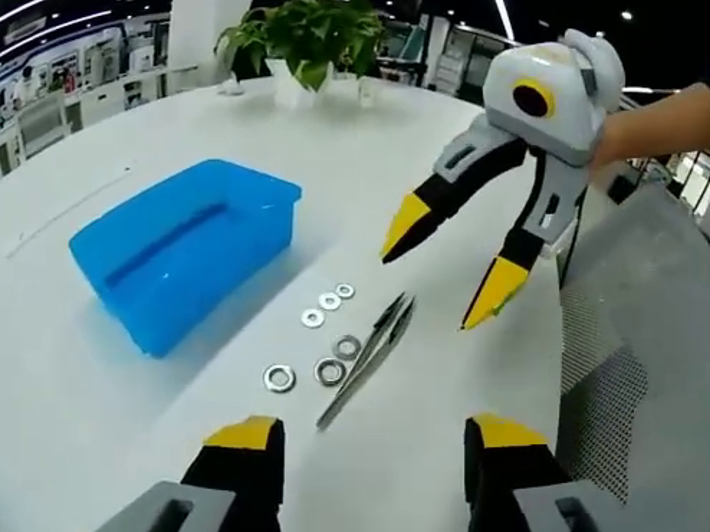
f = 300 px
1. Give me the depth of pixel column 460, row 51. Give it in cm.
454.0
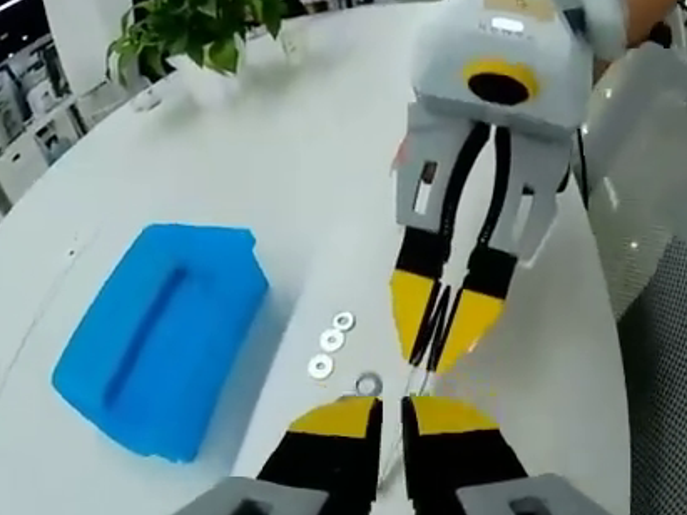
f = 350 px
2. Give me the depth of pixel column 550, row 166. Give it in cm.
13.6
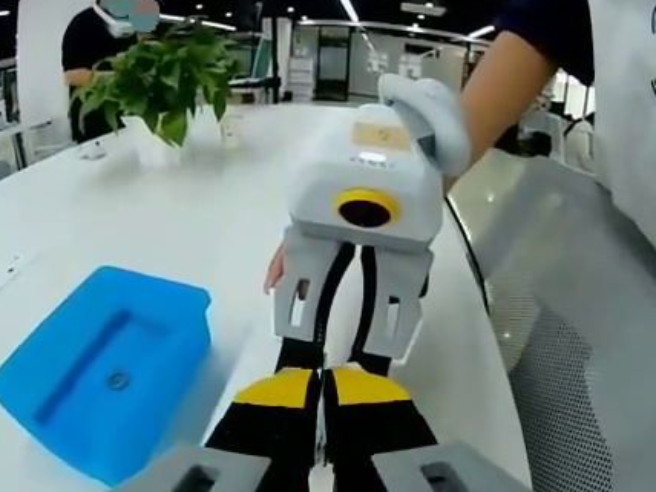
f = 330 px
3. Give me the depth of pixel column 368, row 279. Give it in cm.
18.3
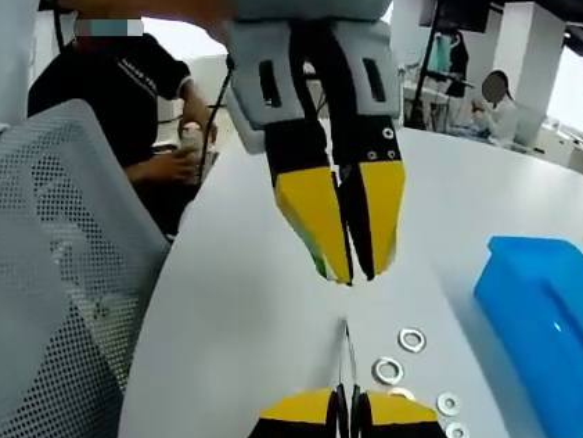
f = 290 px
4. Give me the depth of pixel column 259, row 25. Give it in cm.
11.6
